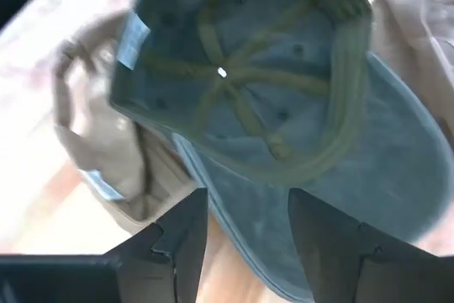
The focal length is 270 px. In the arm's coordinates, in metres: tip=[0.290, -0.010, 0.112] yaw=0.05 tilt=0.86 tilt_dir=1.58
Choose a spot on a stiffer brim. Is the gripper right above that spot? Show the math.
Stiffer brim: pixel (383, 177)
Where the gripper would land: (239, 231)
Gap right in the picture ≈ 0.106 m
Gap up in the picture ≈ 0.044 m
Picture right, in the arm's axes = (cos(yaw), sin(yaw)) = (cos(0.05), sin(0.05)) = (0.999, 0.050)
Picture up, in the arm's axes = (-sin(yaw), cos(yaw)) = (-0.050, 0.999)
Move = gap right · picture right + gap up · picture up = 0.106 · (0.999, 0.050) + 0.044 · (-0.050, 0.999) = (0.104, 0.049) m
Target = tip + move = (0.290, -0.010) + (0.104, 0.049) = (0.394, 0.039) m
Length of the move = √(0.104² + 0.049²) = 0.115 m
Lined up (within 0.02 m)? 0.115 ≥ 0.02, so no
